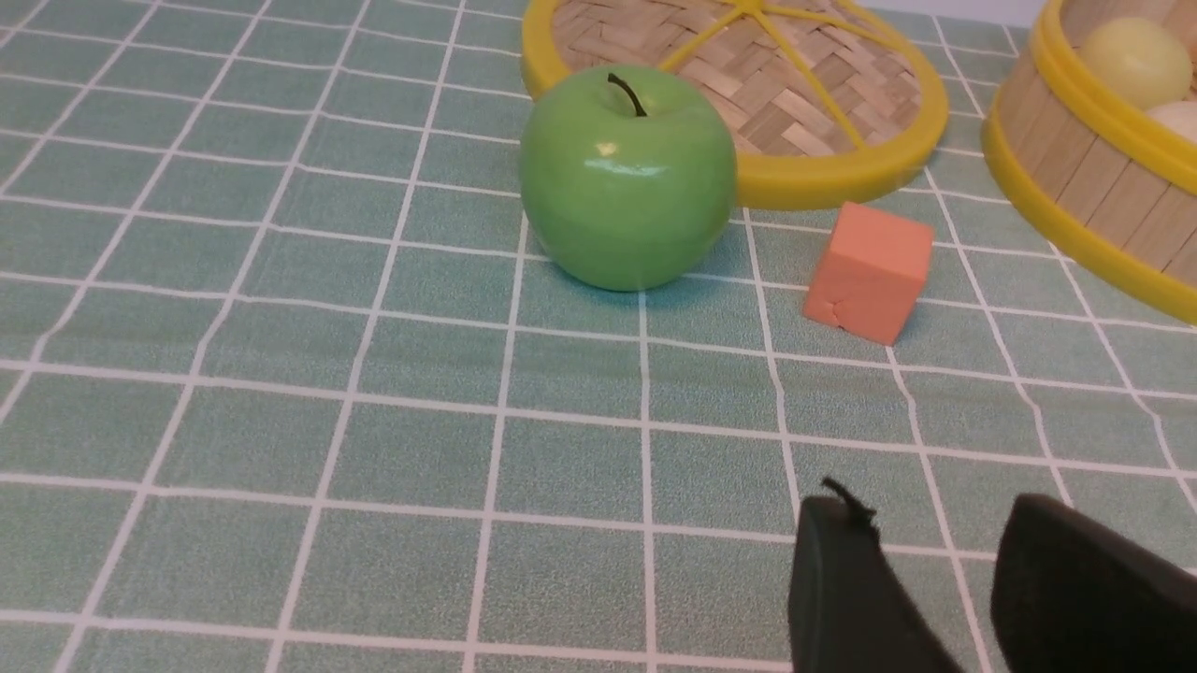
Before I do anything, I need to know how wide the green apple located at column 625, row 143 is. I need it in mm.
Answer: It measures about 76 mm.
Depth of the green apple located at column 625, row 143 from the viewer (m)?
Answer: I'd say 0.281 m.
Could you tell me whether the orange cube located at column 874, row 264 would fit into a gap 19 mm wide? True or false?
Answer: False
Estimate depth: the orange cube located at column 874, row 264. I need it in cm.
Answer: Looks like 30.8 cm.
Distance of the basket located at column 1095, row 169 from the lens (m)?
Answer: Looks like 0.366 m.
